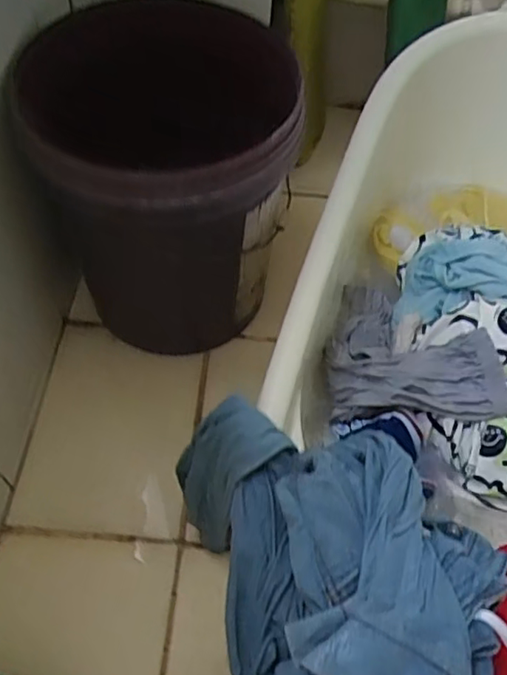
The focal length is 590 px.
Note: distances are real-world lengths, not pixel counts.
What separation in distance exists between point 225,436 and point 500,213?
586mm

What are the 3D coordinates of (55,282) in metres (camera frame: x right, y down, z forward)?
(-0.267, -0.074, 0.804)

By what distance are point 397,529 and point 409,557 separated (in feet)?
0.077

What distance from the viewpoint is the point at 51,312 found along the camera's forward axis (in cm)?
82.0

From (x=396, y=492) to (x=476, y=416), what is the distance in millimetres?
235

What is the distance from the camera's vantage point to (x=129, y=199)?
0.571 metres

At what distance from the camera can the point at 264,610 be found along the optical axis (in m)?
0.472

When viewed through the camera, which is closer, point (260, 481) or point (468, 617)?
point (468, 617)

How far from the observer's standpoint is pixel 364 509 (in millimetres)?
459

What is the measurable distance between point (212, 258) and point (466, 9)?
71.1 cm

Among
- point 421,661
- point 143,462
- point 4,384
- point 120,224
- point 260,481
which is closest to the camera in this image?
point 421,661

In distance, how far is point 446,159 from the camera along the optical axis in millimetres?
955

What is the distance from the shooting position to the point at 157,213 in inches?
22.98

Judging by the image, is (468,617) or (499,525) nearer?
(468,617)

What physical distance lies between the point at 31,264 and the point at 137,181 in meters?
0.277

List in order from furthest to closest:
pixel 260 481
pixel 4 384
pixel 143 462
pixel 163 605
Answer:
pixel 143 462
pixel 4 384
pixel 163 605
pixel 260 481

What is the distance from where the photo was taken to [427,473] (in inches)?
27.00

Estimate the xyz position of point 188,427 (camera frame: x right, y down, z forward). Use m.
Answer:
(-0.096, 0.135, 0.888)

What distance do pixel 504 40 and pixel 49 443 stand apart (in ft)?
2.745

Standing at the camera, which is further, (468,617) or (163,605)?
(163,605)

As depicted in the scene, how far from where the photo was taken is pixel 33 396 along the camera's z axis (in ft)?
2.691

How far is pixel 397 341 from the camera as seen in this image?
0.748 meters

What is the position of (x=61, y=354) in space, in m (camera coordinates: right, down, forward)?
(-0.271, 0.025, 0.842)
